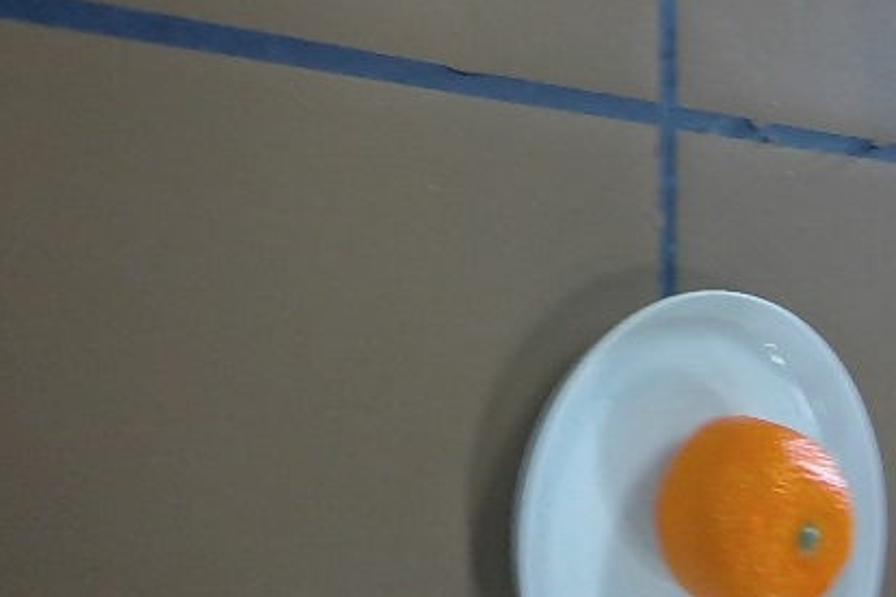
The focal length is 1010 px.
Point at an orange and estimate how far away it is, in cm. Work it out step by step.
Pixel: (756, 518)
Endpoints: (664, 484), (846, 557)
Size in the image = sqrt((846 - 664)^2 + (557 - 484)^2) = 196 px
True size: about 7.3 cm
Distance = focal length * true size / size in the image = 1010 * 7.3 / 196 = 37.6 cm
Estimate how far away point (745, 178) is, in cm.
45.0
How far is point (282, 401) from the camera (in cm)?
33.1
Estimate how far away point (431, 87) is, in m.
0.370
